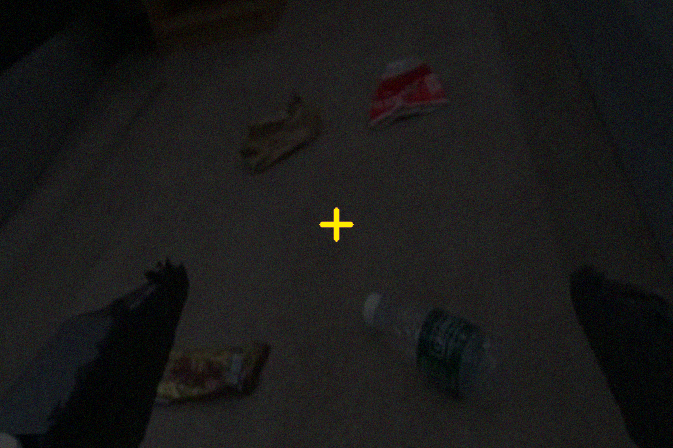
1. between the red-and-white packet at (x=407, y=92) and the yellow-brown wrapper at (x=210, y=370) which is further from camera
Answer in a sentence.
The red-and-white packet is the farther one.
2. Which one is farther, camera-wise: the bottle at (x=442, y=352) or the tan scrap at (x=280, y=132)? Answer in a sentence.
The farther one is the tan scrap.
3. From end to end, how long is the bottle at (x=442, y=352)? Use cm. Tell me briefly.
17.8 cm end to end.
